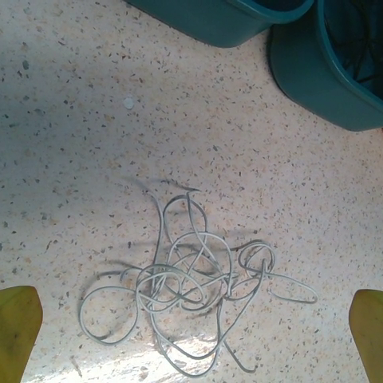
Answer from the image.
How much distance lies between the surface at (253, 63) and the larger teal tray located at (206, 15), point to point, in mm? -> 79 millimetres
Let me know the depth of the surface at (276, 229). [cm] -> 26.1 centimetres
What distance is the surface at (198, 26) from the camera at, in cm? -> 21.4 centimetres
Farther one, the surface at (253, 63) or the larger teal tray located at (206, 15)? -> the surface at (253, 63)
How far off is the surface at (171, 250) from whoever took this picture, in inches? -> 7.9 inches
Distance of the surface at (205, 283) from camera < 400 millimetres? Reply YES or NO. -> YES
